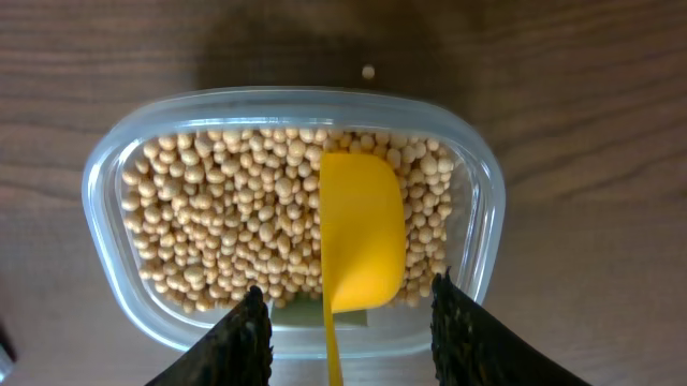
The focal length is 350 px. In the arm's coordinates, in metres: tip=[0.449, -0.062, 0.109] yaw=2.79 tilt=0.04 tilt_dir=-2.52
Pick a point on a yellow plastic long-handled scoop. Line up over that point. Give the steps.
Yellow plastic long-handled scoop: pixel (361, 203)
Going straight down, the gripper lands at: (338, 245)
Gap right in the image ≈ 0.009 m
Gap up in the image ≈ 0.014 m
Image right, in the arm's axes = (cos(yaw), sin(yaw)) = (cos(2.79), sin(2.79)) = (-0.939, 0.344)
Image up, in the arm's axes = (-sin(yaw), cos(yaw)) = (-0.344, -0.939)
Move = gap right × image right + gap up × image up = 0.009 × (-0.939, 0.344) + 0.014 × (-0.344, -0.939) = (-0.013, -0.010) m
New position = tip + move = (0.449, -0.062) + (-0.013, -0.010) = (0.436, -0.072) m
Distance to move = √((-0.013)² + (-0.010)²) = 0.016 m
Lined up already (within 0.02 m)? 0.016 < 0.02, so yes
